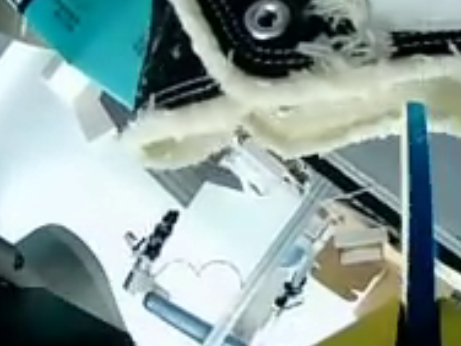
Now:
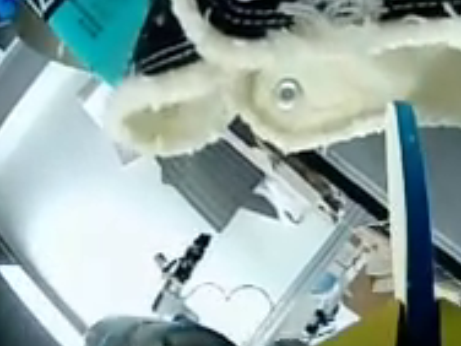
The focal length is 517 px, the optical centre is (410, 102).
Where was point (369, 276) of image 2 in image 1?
[336, 248]
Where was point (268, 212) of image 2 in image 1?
[233, 184]
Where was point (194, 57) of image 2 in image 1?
[216, 93]
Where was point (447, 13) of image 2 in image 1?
[451, 51]
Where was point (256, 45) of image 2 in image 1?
[278, 85]
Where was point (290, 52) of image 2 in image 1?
[310, 90]
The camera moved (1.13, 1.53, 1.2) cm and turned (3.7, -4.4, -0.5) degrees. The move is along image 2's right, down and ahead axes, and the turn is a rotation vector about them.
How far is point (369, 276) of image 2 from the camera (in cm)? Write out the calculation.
In image 1: (336, 248)
Lens distortion: too large to triangulate
Depth ≈ 164.4 cm
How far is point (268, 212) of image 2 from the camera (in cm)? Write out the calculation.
In image 1: (233, 184)
Lens distortion: too large to triangulate
Depth ≈ 301.1 cm
